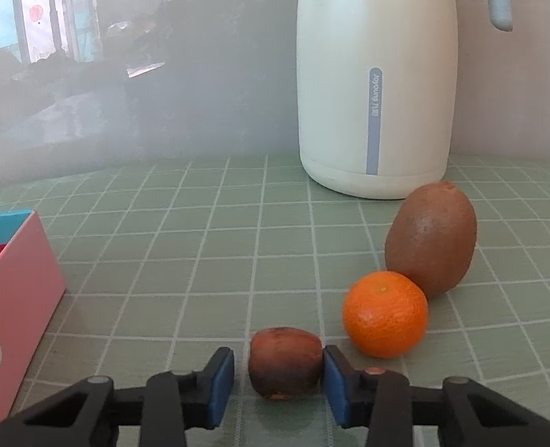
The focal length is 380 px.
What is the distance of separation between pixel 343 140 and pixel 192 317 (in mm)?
162

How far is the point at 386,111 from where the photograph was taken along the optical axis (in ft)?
0.804

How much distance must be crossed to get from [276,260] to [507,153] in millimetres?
320

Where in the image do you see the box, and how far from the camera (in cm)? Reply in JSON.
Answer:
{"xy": [14, 287], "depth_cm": 15.9}

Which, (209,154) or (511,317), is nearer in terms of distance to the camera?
(511,317)

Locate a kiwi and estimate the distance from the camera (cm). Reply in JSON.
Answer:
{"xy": [432, 238], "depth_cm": 16.7}

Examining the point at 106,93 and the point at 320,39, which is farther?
the point at 106,93

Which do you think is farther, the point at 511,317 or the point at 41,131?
the point at 41,131

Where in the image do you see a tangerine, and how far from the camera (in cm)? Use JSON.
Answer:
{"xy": [385, 314], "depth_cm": 14.6}

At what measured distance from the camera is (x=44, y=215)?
0.305 m

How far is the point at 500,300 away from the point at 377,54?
17.2cm

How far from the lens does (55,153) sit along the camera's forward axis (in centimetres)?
40.7

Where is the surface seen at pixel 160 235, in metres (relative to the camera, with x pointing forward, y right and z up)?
(0.264, -0.081, -0.007)

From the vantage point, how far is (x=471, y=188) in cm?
29.6

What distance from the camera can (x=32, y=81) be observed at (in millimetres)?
362

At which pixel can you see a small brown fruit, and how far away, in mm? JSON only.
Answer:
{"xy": [285, 362], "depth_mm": 120}

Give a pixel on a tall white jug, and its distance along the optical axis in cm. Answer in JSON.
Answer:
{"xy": [376, 56], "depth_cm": 23.2}

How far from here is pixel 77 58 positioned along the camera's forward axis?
35.2 centimetres

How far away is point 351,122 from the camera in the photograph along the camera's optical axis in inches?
10.17

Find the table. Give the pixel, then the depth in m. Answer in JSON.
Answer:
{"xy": [543, 328], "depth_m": 0.164}

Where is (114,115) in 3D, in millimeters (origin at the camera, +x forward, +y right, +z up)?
(386, -176, 122)

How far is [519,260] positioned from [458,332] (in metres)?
0.087

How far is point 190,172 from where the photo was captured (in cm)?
34.8
